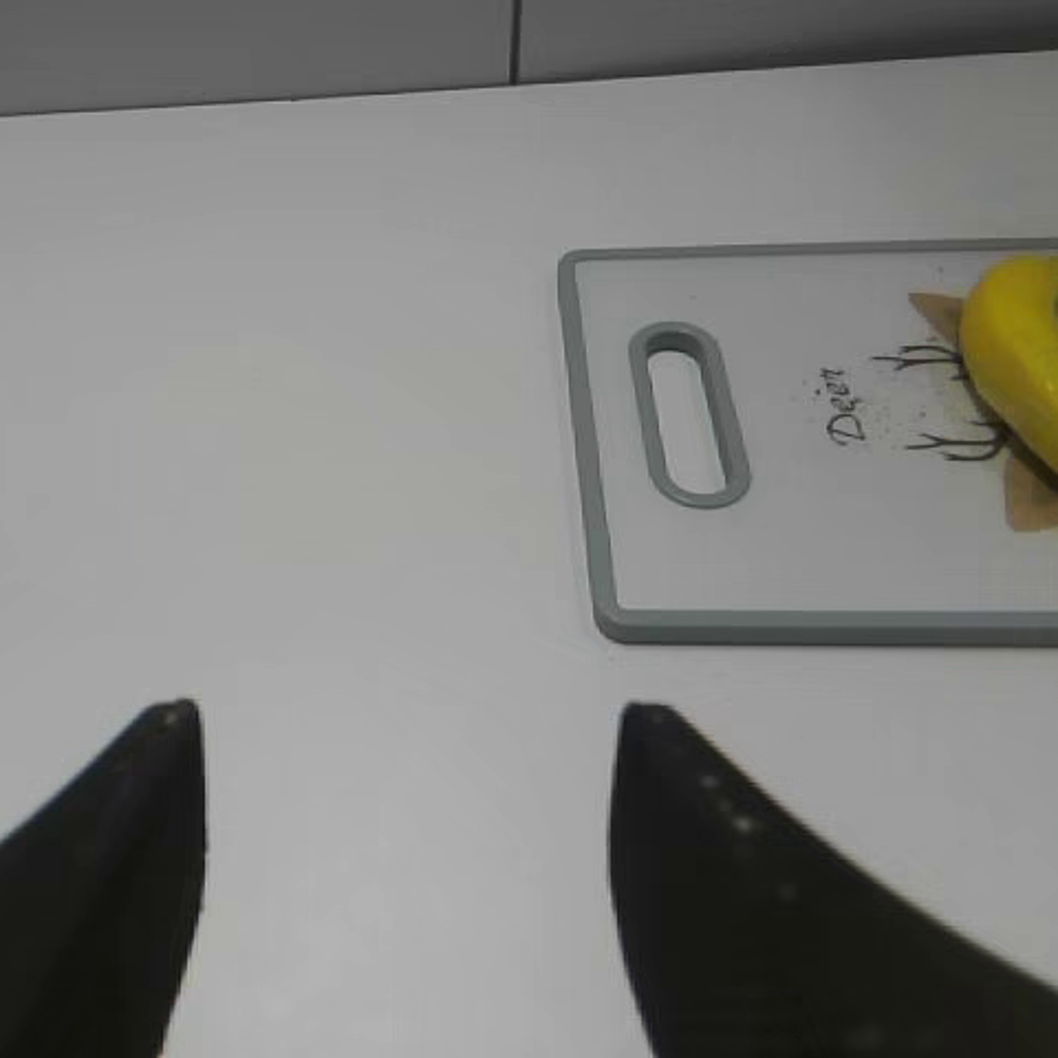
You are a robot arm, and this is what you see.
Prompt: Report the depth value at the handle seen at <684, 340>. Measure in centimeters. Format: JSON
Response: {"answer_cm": 49.9}

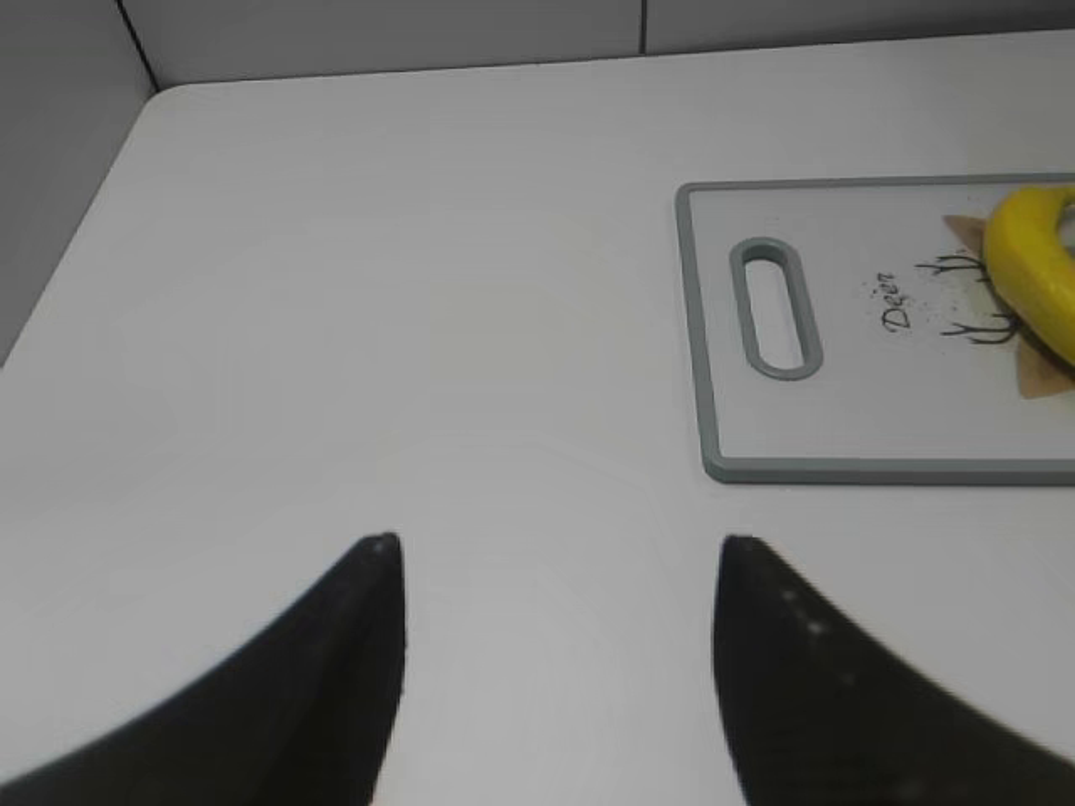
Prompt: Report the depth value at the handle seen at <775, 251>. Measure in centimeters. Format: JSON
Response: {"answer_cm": 49.7}

